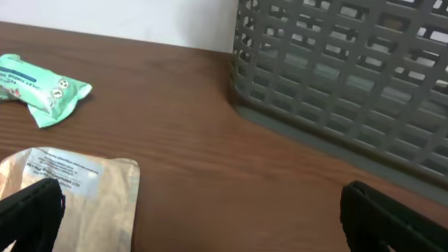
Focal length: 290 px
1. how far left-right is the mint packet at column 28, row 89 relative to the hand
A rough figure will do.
21 cm left
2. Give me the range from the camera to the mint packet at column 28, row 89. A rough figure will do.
35 cm
